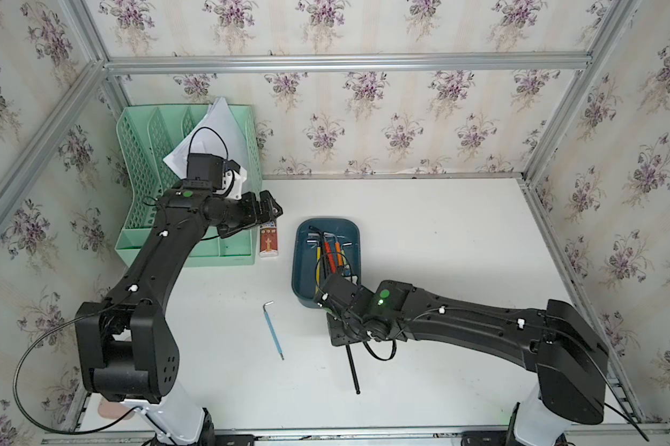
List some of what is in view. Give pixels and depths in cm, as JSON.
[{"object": "long black hex key", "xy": [324, 265], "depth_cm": 101.4}, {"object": "white paper sheets", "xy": [219, 132], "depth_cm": 76.1}, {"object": "green mesh file organizer", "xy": [147, 133], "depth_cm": 97.5}, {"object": "blue hex key", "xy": [269, 324], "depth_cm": 92.4}]
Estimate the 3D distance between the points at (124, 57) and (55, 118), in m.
0.249
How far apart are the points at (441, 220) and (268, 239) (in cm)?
48.9
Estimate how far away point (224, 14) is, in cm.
90.5
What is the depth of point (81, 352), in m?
0.452
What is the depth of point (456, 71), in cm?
102.7
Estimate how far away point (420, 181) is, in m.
1.252
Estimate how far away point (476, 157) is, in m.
1.245
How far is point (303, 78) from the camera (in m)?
1.029
